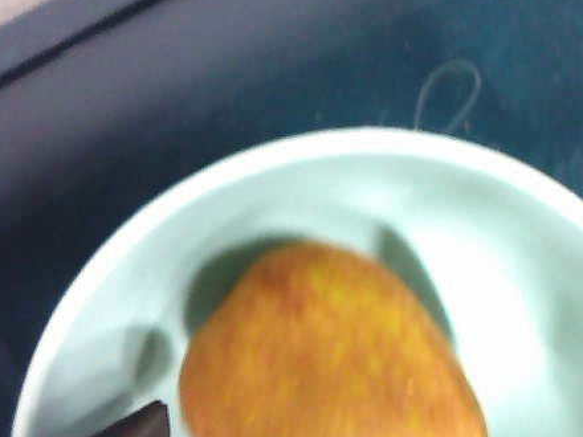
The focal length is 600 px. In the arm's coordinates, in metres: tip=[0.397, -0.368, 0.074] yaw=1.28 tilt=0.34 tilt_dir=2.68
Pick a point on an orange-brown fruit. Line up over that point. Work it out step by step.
Orange-brown fruit: pixel (334, 417)
Going straight down, the gripper lands at: (385, 413)
Error right in the picture ≈ -0.011 m
Error up in the picture ≈ 0.001 m
Picture right, in the arm's axes = (cos(yaw), sin(yaw)) = (cos(1.28), sin(1.28)) = (0.287, 0.958)
Picture up, in the arm's axes = (-sin(yaw), cos(yaw)) = (-0.958, 0.287)
Move = error right * picture right + error up * picture up = -0.011 * (0.287, 0.958) + 0.001 * (-0.958, 0.287) = (-0.004, -0.010) m
New position = tip + move = (0.397, -0.368) + (-0.004, -0.010) = (0.393, -0.378) m
Length of the move = sqrt((-0.004)^2 + (-0.010)^2) = 0.011 m
Lined up before moving (within 0.02 m)? 0.011 < 0.02, so yes
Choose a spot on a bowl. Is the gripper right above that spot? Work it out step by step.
Bowl: pixel (554, 318)
Going straight down, the gripper lands at: (385, 413)
Error right in the picture ≈ 0.041 m
Error up in the picture ≈ 0.017 m
Picture right, in the arm's axes = (cos(yaw), sin(yaw)) = (cos(1.28), sin(1.28)) = (0.287, 0.958)
Picture up, in the arm's axes = (-sin(yaw), cos(yaw)) = (-0.958, 0.287)
Move = error right * picture right + error up * picture up = 0.041 * (0.287, 0.958) + 0.017 * (-0.958, 0.287) = (-0.005, 0.044) m
New position = tip + move = (0.397, -0.368) + (-0.005, 0.044) = (0.392, -0.324) m
Length of the move = sqrt((-0.005)^2 + 0.044^2) = 0.044 m
Lined up (within 0.02 m)? 0.044 >= 0.02, so no
